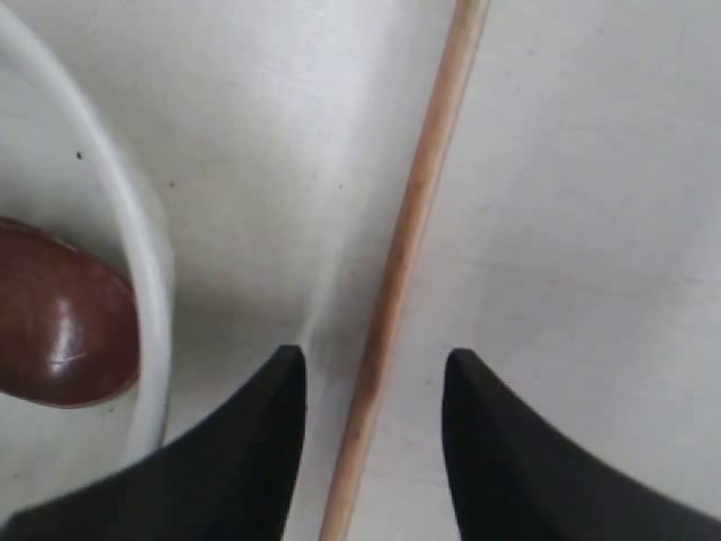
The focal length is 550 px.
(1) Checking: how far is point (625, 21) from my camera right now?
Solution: 11.9 cm
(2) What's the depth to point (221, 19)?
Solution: 12.6 cm
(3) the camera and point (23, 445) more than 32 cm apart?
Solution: no
